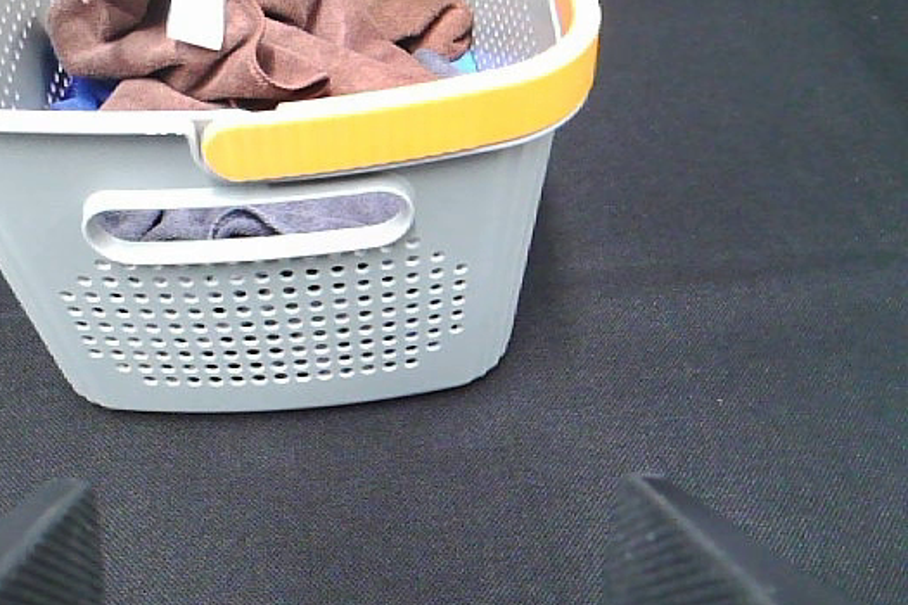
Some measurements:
[INFO] the towel at (326, 16) offset from fingertips: 9 mm left, 58 mm up and 434 mm forward
[INFO] the basket at (398, 308) from gripper fingertips: 246 mm
